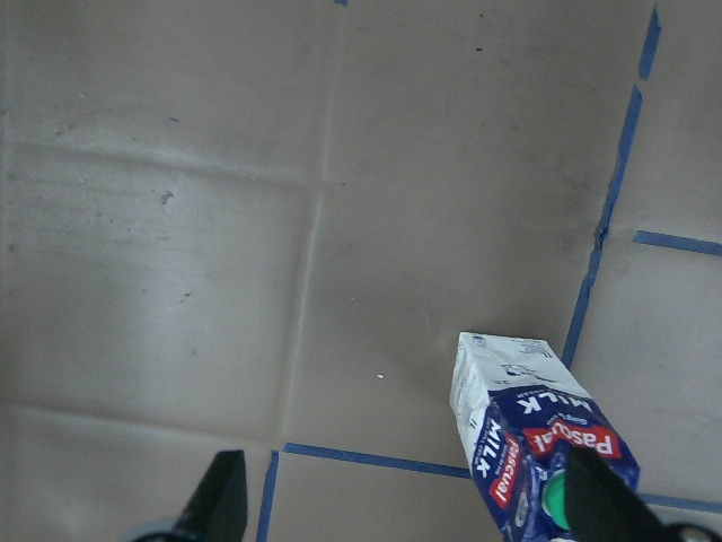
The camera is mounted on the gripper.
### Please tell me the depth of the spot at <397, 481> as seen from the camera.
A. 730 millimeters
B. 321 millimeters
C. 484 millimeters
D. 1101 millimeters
C

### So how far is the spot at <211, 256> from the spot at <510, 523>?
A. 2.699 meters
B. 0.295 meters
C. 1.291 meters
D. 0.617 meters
B

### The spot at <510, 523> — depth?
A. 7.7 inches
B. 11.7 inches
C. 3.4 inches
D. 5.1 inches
B

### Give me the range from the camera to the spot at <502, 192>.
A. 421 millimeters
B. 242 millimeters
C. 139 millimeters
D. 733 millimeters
A

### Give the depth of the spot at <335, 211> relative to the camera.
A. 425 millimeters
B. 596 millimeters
A

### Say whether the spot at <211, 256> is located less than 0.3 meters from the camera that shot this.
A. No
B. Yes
A

